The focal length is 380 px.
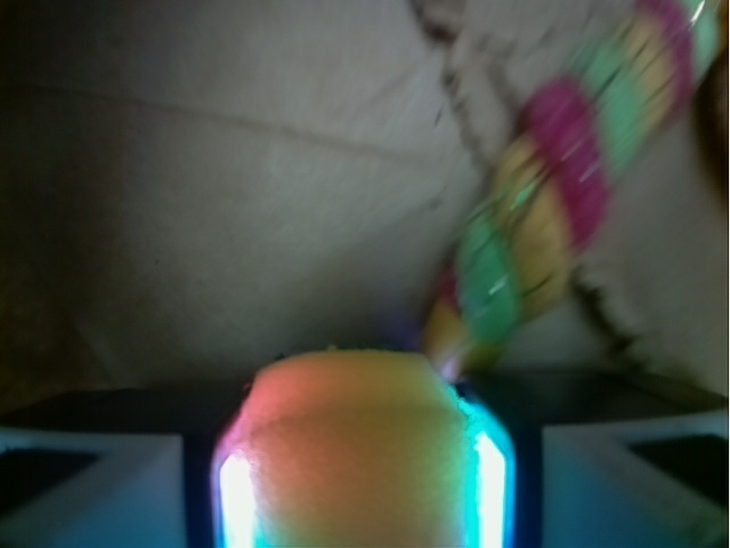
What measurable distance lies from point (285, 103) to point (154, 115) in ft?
0.080

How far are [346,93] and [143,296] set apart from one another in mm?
55

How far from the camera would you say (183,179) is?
0.070 metres

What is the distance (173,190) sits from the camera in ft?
0.230

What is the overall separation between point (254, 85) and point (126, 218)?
0.116ft

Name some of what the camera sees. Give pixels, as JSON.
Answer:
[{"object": "green sponge", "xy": [359, 440]}, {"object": "red-yellow-green twisted rope", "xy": [536, 217]}]

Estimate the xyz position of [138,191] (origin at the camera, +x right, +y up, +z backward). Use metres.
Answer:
(-0.040, 0.017, -0.070)

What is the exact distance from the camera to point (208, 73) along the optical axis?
6.4 cm

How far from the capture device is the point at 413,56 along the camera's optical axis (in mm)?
64

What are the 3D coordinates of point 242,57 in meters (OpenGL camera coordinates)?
(-0.018, 0.038, -0.063)

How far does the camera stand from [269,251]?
7.2 cm

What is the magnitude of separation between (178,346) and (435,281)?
53 millimetres

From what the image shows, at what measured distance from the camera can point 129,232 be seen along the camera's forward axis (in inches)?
2.81

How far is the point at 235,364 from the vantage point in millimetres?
76

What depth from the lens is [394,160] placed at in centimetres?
6.8
